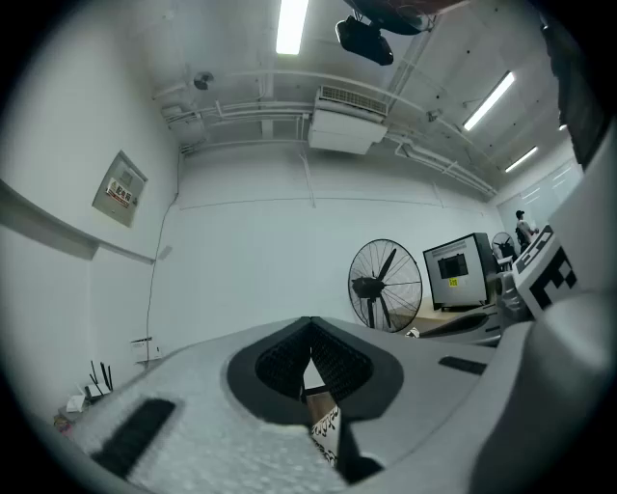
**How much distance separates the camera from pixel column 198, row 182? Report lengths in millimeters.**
1623 mm

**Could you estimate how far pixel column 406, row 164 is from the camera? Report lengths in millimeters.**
2523 mm

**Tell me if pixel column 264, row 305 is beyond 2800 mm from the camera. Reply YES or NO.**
NO

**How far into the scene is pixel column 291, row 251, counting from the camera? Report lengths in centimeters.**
153.6 cm

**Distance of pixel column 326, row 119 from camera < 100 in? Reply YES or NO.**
YES

